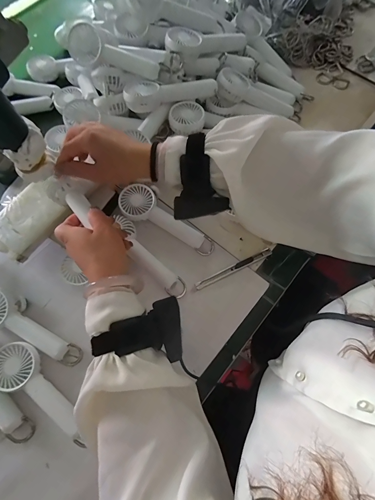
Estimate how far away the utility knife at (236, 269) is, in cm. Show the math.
Opposite edges: (194, 289), (272, 250)
True span parallel to the image plane ~ 13.0 cm
Apparent span = sqrt((272 - 194)**2 + (289 - 250)**2) = 87 px
Focal length ~ 280 px
Depth = focal length * true span / apparent span = 280 * 13.0 / 87 = 41.8 cm
